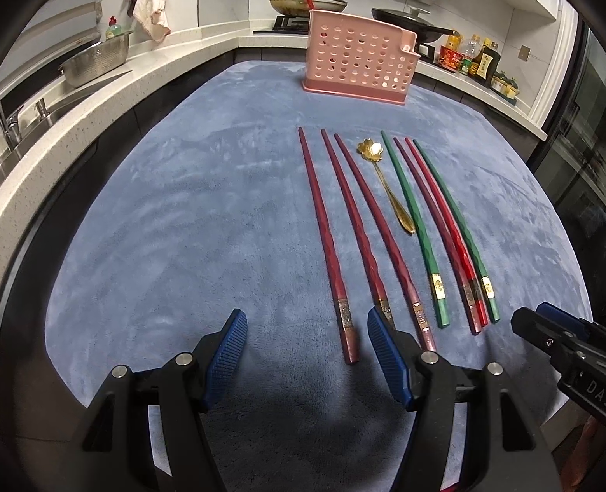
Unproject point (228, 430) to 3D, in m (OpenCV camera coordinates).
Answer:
(-0.041, 0.101, 0.098)

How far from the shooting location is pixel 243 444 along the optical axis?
0.308 ft

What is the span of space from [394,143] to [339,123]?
0.074m

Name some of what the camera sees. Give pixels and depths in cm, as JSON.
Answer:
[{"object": "spoon", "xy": [387, 186], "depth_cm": 21.1}, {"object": "mat", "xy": [169, 229], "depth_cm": 16.5}, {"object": "basket", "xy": [360, 62], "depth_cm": 28.4}]

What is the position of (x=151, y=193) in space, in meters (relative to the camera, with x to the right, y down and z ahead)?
(-0.139, -0.048, 0.185)

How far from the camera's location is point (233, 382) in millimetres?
114

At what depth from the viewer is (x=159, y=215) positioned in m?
0.172

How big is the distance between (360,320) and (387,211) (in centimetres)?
9.8

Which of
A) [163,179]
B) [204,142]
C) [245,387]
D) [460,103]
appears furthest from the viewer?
[460,103]

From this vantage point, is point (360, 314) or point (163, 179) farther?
point (163, 179)

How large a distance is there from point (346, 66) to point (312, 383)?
1.317 ft

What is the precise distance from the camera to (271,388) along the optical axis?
0.375 ft

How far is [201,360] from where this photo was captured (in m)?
0.076

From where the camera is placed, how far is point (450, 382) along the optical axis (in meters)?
0.057

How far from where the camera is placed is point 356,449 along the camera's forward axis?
0.313 ft

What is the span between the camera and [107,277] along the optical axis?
0.138 metres

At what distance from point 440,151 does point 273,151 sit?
22.3cm
